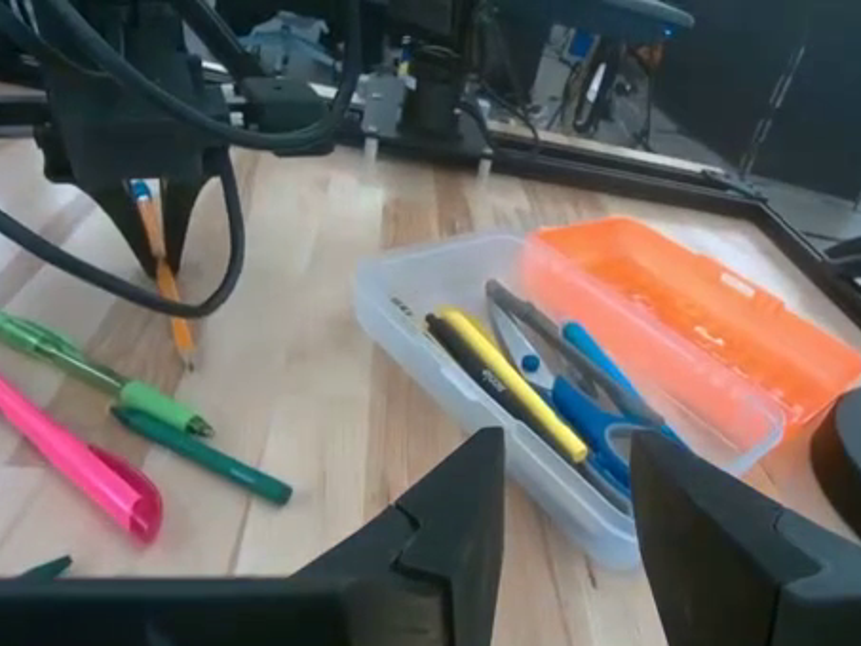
Operator: Hit the pink highlighter near (111, 481) sideways toward the nearest side edge of the frame. Which way is that, right or left? Answer in JSON.
Robot: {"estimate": "left"}
Operator: Which side of the yellow pen near (481, 352) would I tap, left or right as seen in the image, to move it farther from the green highlighter near (25, 335)? Answer in JSON.
Robot: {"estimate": "left"}
Operator: Is the claim 'the pink highlighter near (111, 481) is nearer the camera than the yellow pen near (481, 352)' false? Answer in JSON.
Robot: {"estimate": "no"}
Operator: Splitting the image down the middle and listing items per half, on which half's list, left or right, does the pink highlighter near (111, 481) not appear? Answer in JSON.
Robot: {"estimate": "right"}
Operator: Would a line sliding down from the top of the photo reach the green highlighter near (25, 335) before the pink highlighter near (111, 481)? Answer in JSON.
Robot: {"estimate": "yes"}
Operator: Suppose the yellow pen near (481, 352) were placed in the pink highlighter near (111, 481)'s spot. Would it appear larger in the camera image than it does now? Answer in JSON.
Robot: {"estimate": "yes"}
